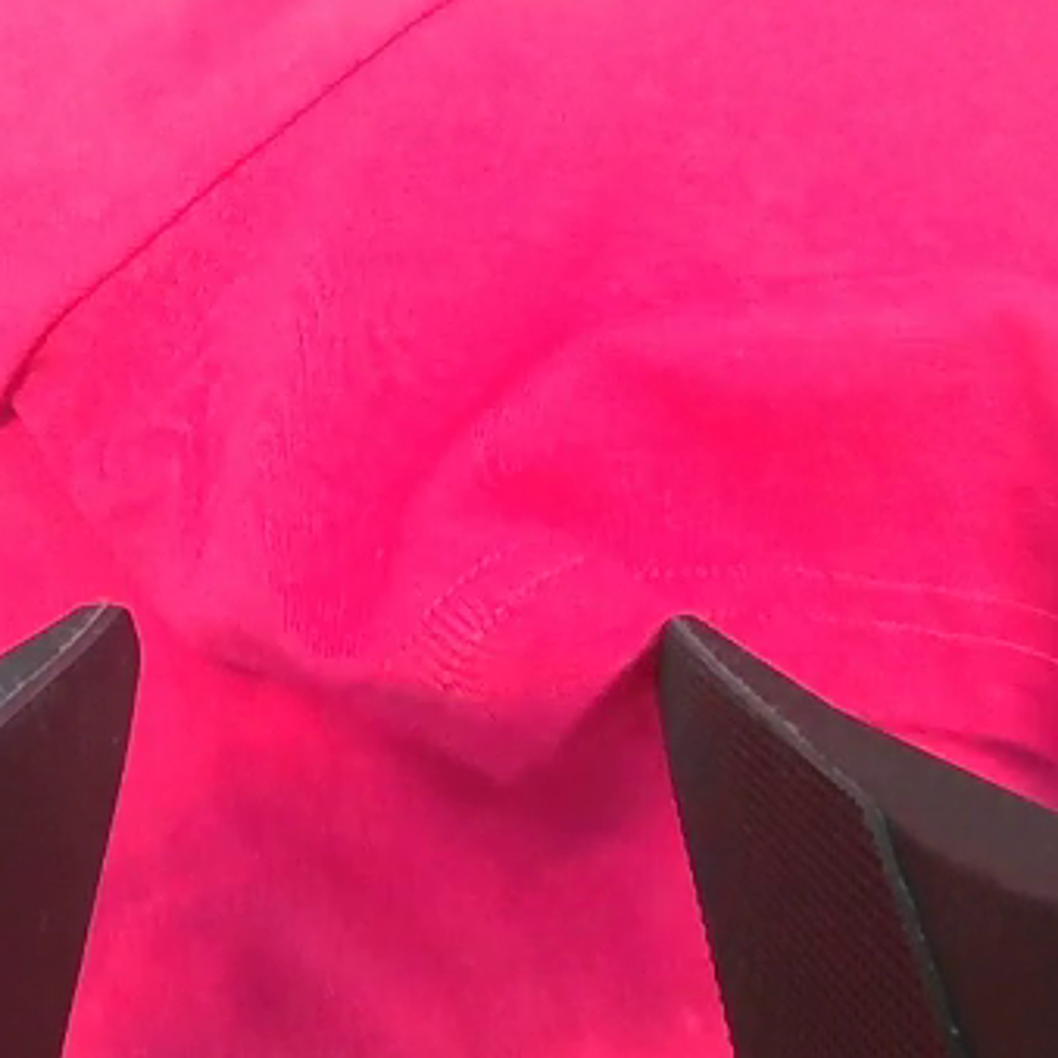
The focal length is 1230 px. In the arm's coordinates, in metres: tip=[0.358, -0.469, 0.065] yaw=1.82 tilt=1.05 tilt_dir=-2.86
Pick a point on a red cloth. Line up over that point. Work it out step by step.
Red cloth: pixel (416, 216)
Where the gripper would land: (391, 647)
Gap right in the picture ≈ 0.003 m
Gap up in the picture ≈ 0.067 m
Picture right, in the arm's axes = (cos(yaw), sin(yaw)) = (cos(1.82), sin(1.82)) = (-0.247, 0.969)
Picture up, in the arm's axes = (-sin(yaw), cos(yaw)) = (-0.969, -0.247)
Move = gap right × picture right + gap up × picture up = 0.003 × (-0.247, 0.969) + 0.067 × (-0.969, -0.247) = (-0.066, -0.014) m
Goal = tip + move = (0.358, -0.469) + (-0.066, -0.014) = (0.292, -0.483) m
Distance to move = √((-0.066)² + (-0.014)²) = 0.067 m
Already lined up (within 0.02 m)? 0.067 ≥ 0.02, so no
